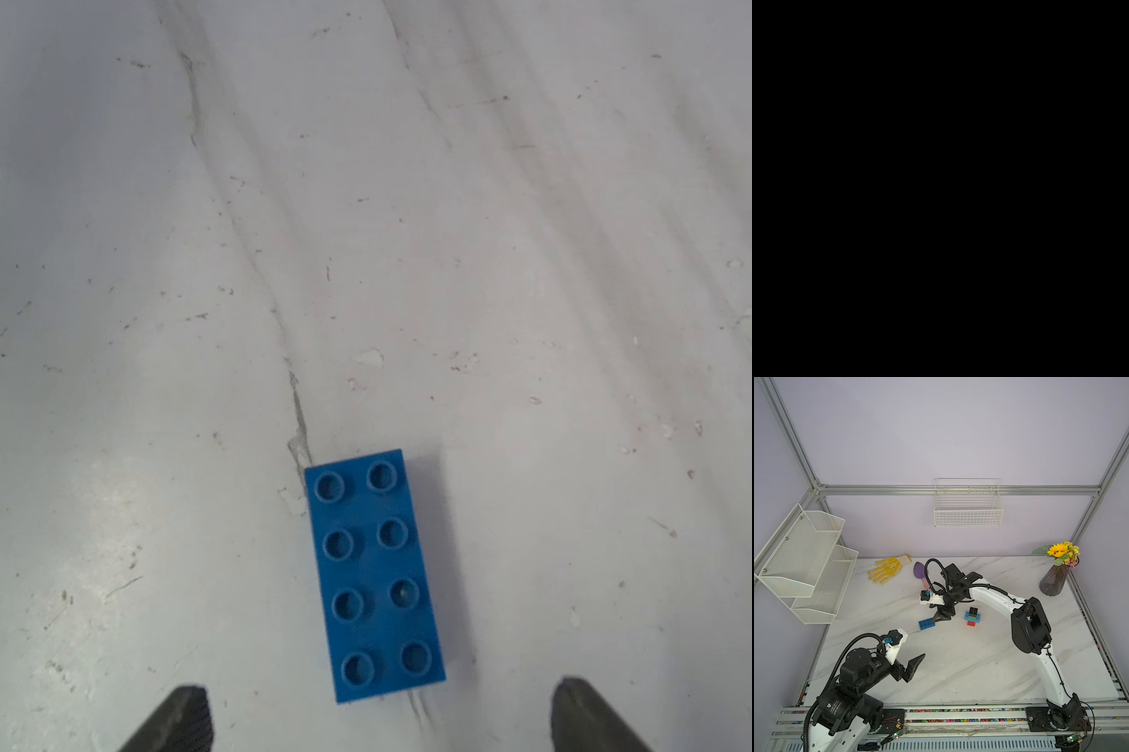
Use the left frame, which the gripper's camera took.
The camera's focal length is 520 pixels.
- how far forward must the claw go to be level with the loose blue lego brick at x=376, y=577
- Roughly 5.6 centimetres.
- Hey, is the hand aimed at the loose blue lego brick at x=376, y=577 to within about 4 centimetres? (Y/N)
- Y.
